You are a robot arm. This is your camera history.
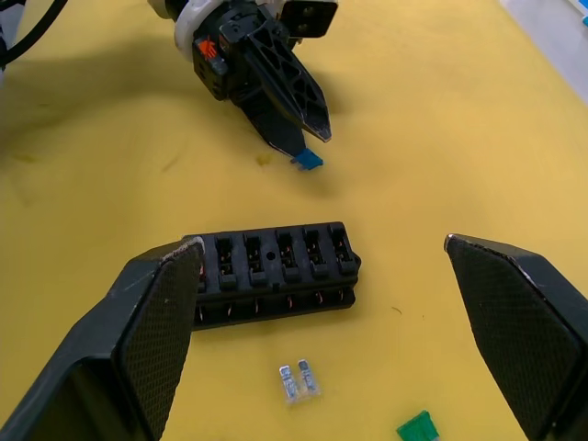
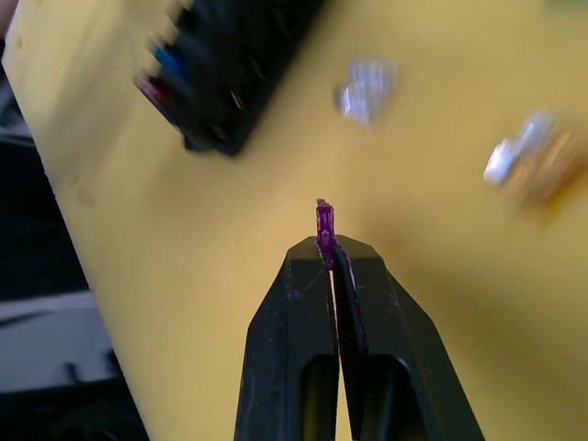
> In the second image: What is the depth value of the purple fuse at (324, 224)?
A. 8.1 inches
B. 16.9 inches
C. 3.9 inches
C.
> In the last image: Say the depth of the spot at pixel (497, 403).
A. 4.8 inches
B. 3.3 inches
B.
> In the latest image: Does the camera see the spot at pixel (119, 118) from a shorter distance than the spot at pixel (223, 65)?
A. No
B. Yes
A.
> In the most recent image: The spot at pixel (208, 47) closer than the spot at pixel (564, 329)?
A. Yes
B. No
B.
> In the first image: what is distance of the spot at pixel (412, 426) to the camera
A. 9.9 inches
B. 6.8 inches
B.
